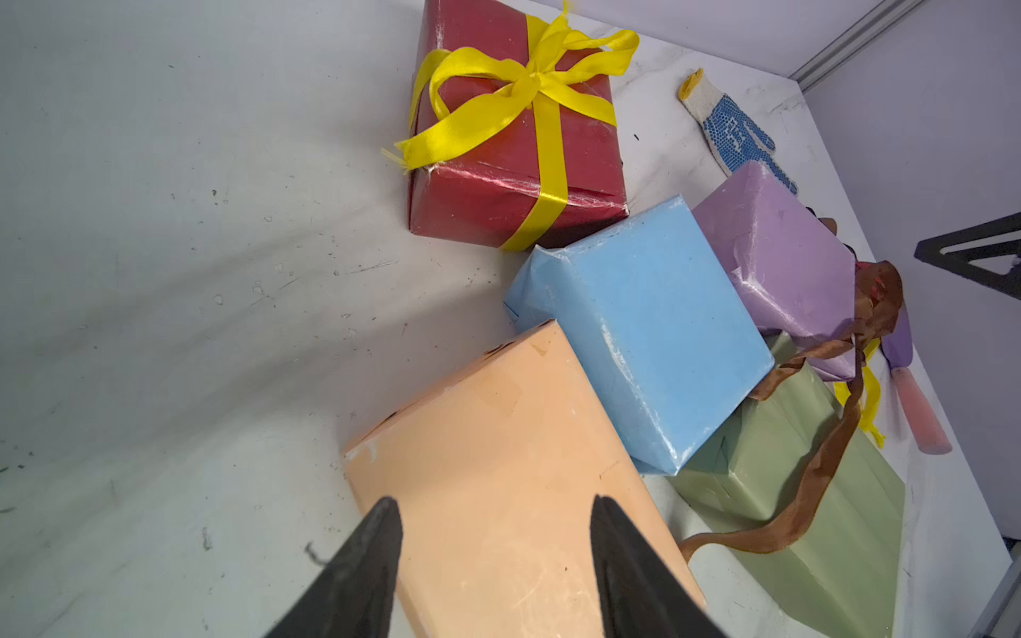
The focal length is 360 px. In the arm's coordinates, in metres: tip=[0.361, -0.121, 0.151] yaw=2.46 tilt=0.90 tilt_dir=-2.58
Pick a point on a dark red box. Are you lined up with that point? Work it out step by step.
Dark red box: at (473, 193)
Spot straight below the gripper: (442, 496)
Offset right in the picture ≈ 0.008 m
Offset up in the picture ≈ 0.147 m
Picture right, in the arm's axes = (cos(yaw), sin(yaw)) = (cos(2.46), sin(2.46)) = (-0.777, 0.630)
Picture up, in the arm's axes = (-sin(yaw), cos(yaw)) = (-0.630, -0.777)
Move = offset right × picture right + offset up × picture up = 0.008 × (-0.777, 0.630) + 0.147 × (-0.630, -0.777) = (-0.099, -0.109) m
New position = tip + move = (0.361, -0.121) + (-0.099, -0.109) = (0.262, -0.230) m
Length of the move = √((-0.099)² + (-0.109)²) = 0.147 m
Lined up (within 0.02 m)? 0.147 ≥ 0.02, so no
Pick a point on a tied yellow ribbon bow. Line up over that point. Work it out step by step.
Tied yellow ribbon bow: at (536, 87)
Spot straight below the gripper: (442, 496)
Offset right in the picture ≈ 0.037 m
Offset up in the picture ≈ 0.209 m
Picture right, in the arm's axes = (cos(yaw), sin(yaw)) = (cos(2.46), sin(2.46)) = (-0.777, 0.630)
Picture up, in the arm's axes = (-sin(yaw), cos(yaw)) = (-0.630, -0.777)
Move = offset right × picture right + offset up × picture up = 0.037 × (-0.777, 0.630) + 0.209 × (-0.630, -0.777) = (-0.160, -0.139) m
New position = tip + move = (0.361, -0.121) + (-0.160, -0.139) = (0.201, -0.260) m
Length of the move = √((-0.160)² + (-0.139)²) = 0.212 m
Lined up before the move (within 0.02 m)? 0.212 ≥ 0.02, so no
